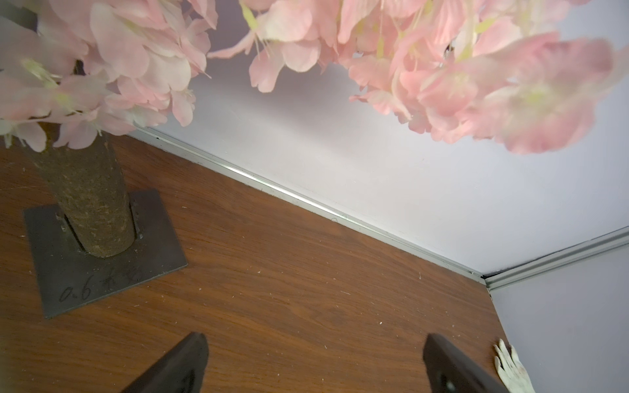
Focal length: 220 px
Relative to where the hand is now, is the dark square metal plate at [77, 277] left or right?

left

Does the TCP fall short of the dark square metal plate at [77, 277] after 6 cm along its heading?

yes

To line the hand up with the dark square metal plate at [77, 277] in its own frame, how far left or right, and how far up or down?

28.6 cm to the left, 10.1 cm down

